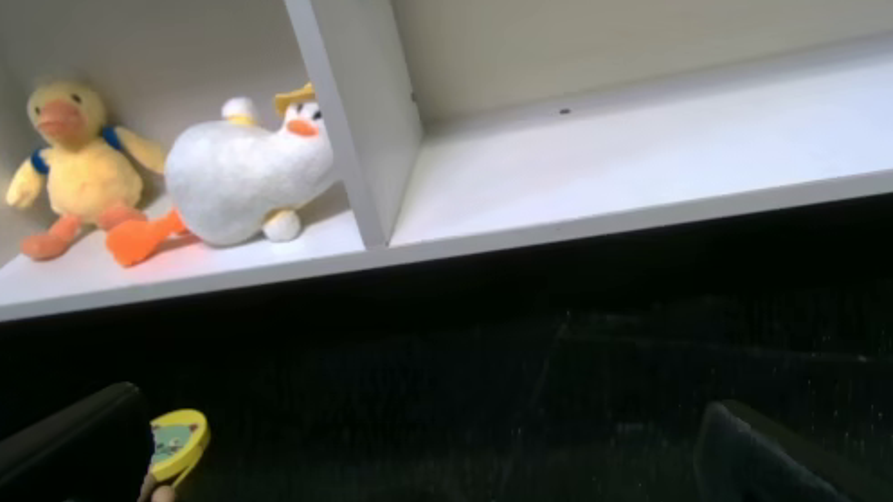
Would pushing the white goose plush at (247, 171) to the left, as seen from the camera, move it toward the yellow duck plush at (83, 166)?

yes

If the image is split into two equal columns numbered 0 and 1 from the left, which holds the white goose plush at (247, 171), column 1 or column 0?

column 0

